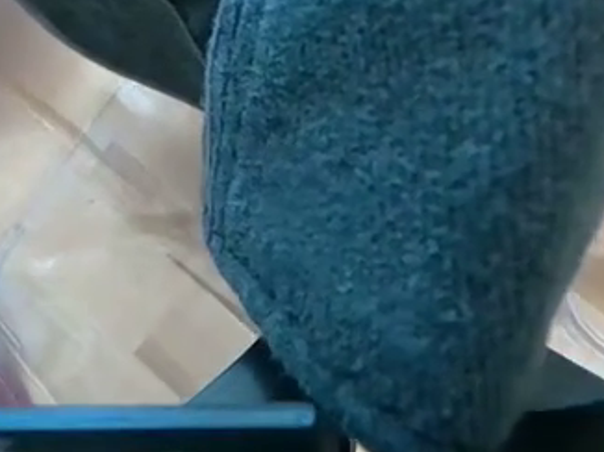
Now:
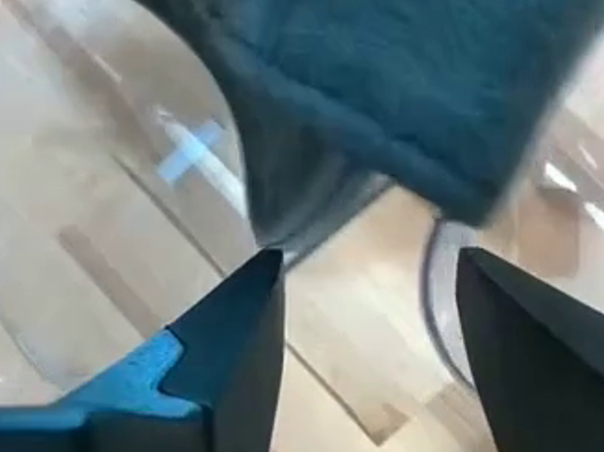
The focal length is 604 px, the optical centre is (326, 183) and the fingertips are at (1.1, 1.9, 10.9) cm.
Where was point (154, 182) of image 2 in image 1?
[217, 282]
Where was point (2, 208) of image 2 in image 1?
[81, 328]
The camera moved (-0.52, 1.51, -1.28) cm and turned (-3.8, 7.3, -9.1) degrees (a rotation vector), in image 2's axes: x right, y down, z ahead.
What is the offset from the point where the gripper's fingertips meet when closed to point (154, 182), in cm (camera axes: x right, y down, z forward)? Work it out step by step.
Same point in image 1: (217, 282)
Lens distortion: small
Without the rotation = (217, 282) rotated by (3.8, -7.3, 9.1) degrees = (125, 219)
Disparity in y = 219 − 182 = 37 px
Pixels from centre = 219 − 183 = 36 px
Depth = (focal length × move down − pixels from centre × move ahead) / disparity = (604 × 1.51 − 36 × (-1.28)) / 37 = (912.04 − (-46.08)) / 37 = 958.12 / 37 = 25.9 cm
Right of the camera = (x − centre x) × depth / focal length = (154 − 326) × 25.9 / 604 = -7.4 cm
Down from the camera = (y − centre y) × depth / focal length = (182 − 183) × 25.9 / 604 = 0.0 cm
Offset = (right, down, depth) − fingertips = (-7.4, 0.0, 25.9) − (1.1, 1.9, 10.9) = (-8.5, -1.9, 15.0) cm
Would closing now pinch that exact spot? no
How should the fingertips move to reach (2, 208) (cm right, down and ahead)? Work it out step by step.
Same point in image 1: (81, 328)
Lens distortion: small
Without the rotation = (81, 328) rotated by (3.8, -7.3, 9.1) degrees = (-28, 246)
Disparity in y = 246 − 208 = 38 px
Pixels from centre = 246 − 183 = 63 px
Depth = (focal length × move down − pixels from centre × move ahead) / disparity = (604 × 1.51 − 63 × (-1.28)) / 38 = (912.04 − (-80.64)) / 38 = 992.68 / 38 = 26.1 cm
Right of the camera = (x − centre x) × depth / focal length = (2 − 326) × 26.1 / 604 = -14.0 cm
Down from the camera = (y − centre y) × depth / focal length = (208 − 183) × 26.1 / 604 = 1.1 cm
Offset = (right, down, depth) − fingertips = (-14.0, 1.1, 26.1) − (1.1, 1.9, 10.9) = (-15.1, -0.8, 15.2) cm
Would closing now pinch that exact spot? no
